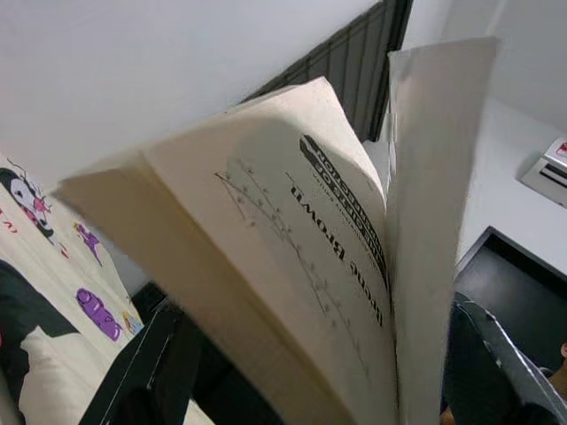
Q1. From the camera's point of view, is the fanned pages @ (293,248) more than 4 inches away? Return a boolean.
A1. false

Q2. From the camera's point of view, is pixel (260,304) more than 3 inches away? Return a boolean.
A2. false

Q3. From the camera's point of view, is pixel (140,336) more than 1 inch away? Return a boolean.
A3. true

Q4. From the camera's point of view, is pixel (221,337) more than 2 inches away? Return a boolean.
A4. true

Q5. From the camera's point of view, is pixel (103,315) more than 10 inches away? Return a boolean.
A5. true

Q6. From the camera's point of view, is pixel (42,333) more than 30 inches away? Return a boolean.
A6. false

